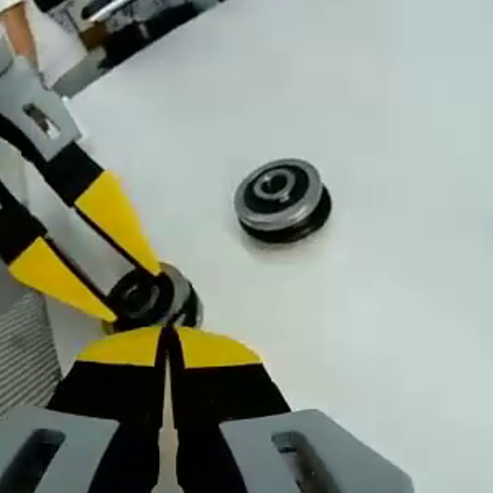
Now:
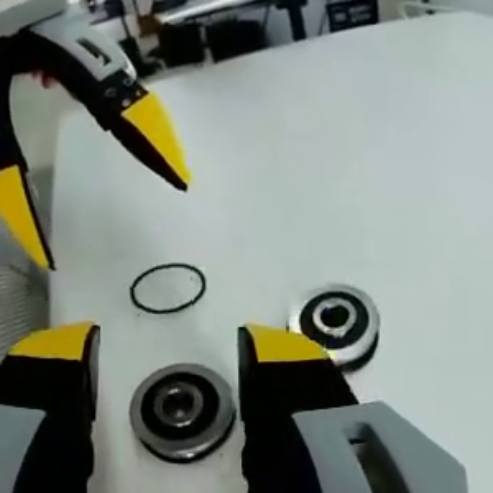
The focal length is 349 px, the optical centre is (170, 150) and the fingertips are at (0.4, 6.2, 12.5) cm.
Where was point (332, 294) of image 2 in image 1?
[272, 169]
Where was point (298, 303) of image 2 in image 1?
[238, 185]
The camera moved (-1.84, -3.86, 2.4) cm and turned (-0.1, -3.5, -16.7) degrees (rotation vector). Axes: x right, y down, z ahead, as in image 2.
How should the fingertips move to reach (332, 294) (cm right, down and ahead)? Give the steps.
In image 1: (272, 169)
Lens distortion: too large to triangulate
Estimated depth ~ 13.1 cm
Right of the camera ~ 7.1 cm
Down from the camera ~ 6.3 cm
From the fingertips = (right, down, depth) - fingertips = (7.1, 6.3, 13.1) - (0.4, 6.2, 12.5) = (6.7, 0.1, 0.6) cm
Would closing now pinch that exact spot? no
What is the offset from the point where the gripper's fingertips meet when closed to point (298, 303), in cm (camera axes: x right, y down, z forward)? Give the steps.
In image 1: (238, 185)
Lens distortion: too large to triangulate
Estimated depth ~ 13.7 cm
Right of the camera ~ 5.7 cm
Down from the camera ~ 6.8 cm
From the fingertips = (right, down, depth) - fingertips = (5.7, 6.8, 13.7) - (0.4, 6.2, 12.5) = (5.3, 0.6, 1.2) cm
Would closing now pinch that exact spot? no
